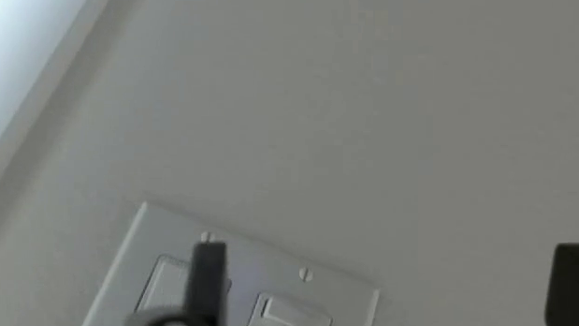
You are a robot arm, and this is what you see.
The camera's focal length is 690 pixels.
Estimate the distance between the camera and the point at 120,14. 36.0 cm.
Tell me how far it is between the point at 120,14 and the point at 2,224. 12.9 cm.
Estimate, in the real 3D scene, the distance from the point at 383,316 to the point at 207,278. 18.2 cm.
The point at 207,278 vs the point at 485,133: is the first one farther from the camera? No.
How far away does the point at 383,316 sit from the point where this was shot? 30.4 cm.
